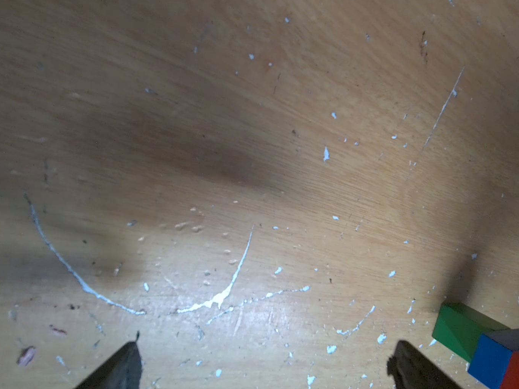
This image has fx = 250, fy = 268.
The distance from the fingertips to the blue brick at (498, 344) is 0.194 metres.
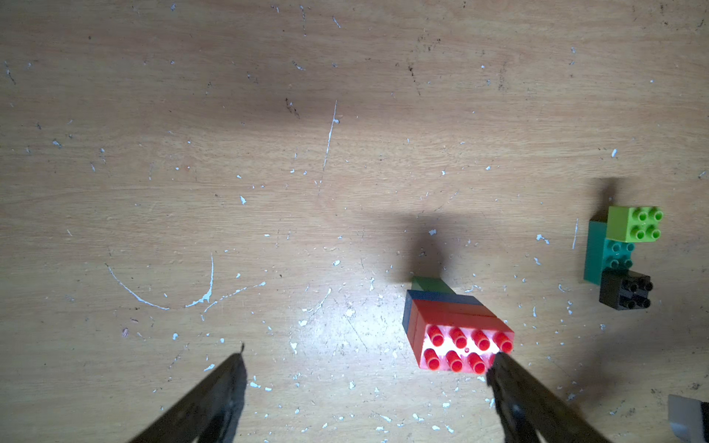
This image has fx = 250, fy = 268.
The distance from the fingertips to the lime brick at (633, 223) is 0.290 metres.
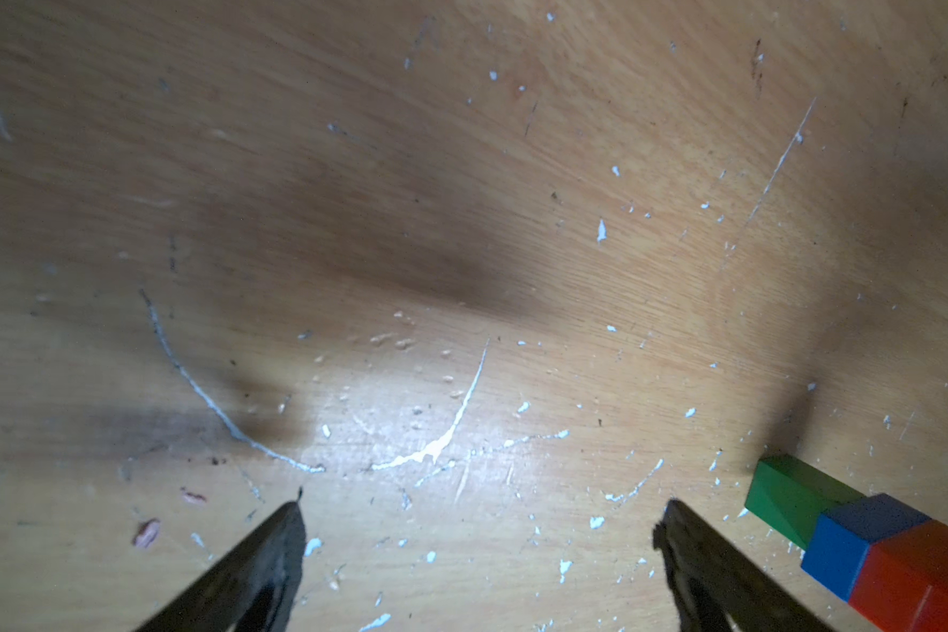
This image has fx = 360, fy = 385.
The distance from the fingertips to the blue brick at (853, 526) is 0.202 metres.
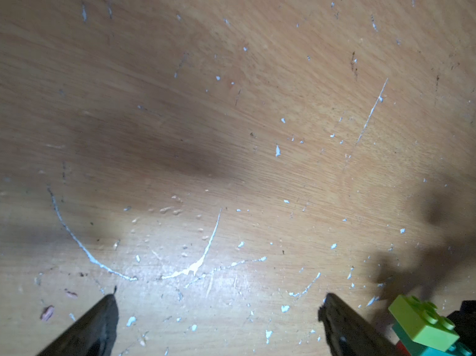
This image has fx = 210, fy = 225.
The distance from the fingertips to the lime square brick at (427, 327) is 0.226 metres.
